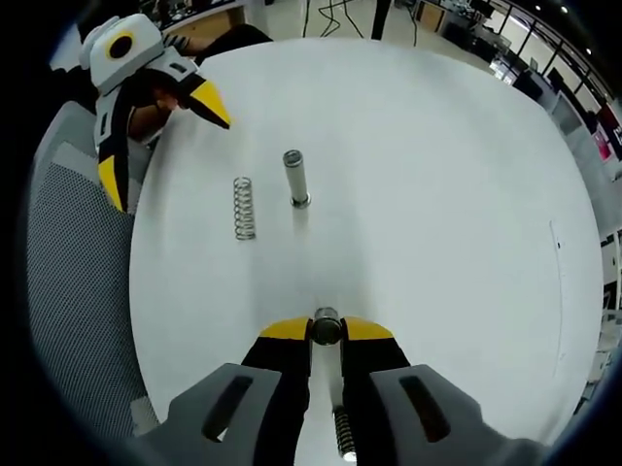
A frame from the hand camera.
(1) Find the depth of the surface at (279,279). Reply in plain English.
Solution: The estimated depth of the surface at (279,279) from the camera is 5.8 inches.
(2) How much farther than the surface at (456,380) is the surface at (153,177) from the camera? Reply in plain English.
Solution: The extra depth of the surface at (153,177) over the surface at (456,380) is 2.7 inches.
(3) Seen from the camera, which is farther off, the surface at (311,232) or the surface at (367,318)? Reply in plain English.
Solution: Comparing how far the surface at (311,232) and the surface at (367,318) are from the camera, the farther is the surface at (311,232).
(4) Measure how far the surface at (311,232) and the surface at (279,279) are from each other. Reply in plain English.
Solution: Measured point to point, the surface at (311,232) and the surface at (279,279) are 1.7 inches apart.
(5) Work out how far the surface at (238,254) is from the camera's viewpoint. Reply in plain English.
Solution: The depth of the surface at (238,254) is 6.0 inches.
